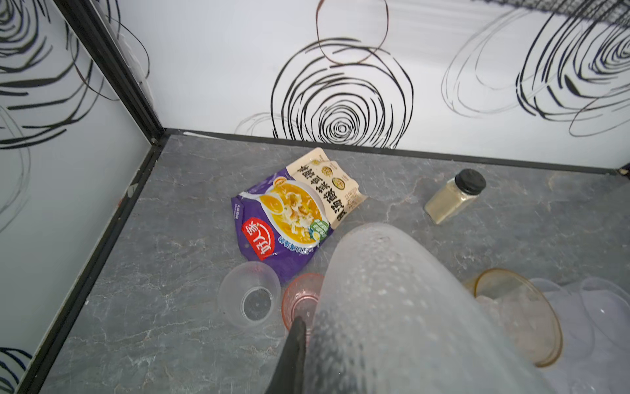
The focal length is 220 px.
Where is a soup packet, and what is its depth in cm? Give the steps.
Pixel: (289, 212)
Edges: (244, 256), (336, 162)
Size in pixels = √((336 − 244)² + (256 − 162)²) = 132 px
Physical size ≈ 23.3 cm
Distance = focal length × physical size / size in pixels = 220 × 23.3 / 132 = 38.8 cm
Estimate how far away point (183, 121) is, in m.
0.512
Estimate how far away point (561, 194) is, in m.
0.499
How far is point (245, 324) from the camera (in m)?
0.315
